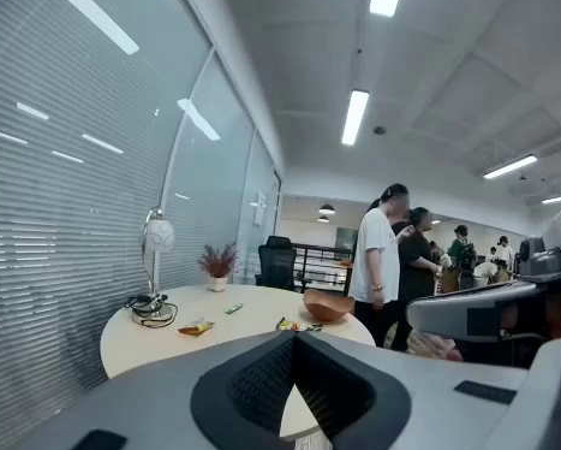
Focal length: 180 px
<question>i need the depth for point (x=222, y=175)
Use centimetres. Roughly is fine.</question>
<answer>Approx. 152 cm</answer>
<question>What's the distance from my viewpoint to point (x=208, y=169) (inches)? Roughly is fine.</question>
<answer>Approx. 51 in</answer>
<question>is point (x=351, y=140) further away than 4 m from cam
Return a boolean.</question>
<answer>False</answer>
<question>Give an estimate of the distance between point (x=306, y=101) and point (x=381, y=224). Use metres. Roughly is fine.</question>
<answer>Approx. 2.76 m</answer>
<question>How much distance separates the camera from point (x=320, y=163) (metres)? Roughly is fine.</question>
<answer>Approx. 3.88 m</answer>
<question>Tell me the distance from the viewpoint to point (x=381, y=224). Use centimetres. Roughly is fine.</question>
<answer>Approx. 118 cm</answer>
